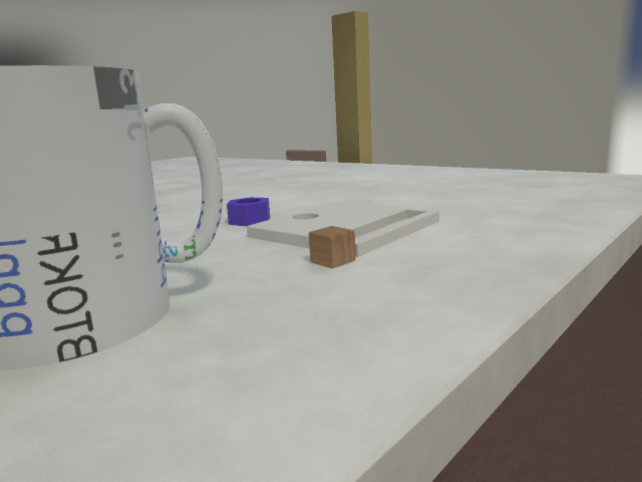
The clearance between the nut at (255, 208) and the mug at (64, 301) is 13 centimetres.
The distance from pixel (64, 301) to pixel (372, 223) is 21 centimetres.
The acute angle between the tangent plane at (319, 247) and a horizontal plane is 90°.
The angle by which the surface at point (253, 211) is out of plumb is 0°.
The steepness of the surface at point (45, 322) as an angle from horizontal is 90°.
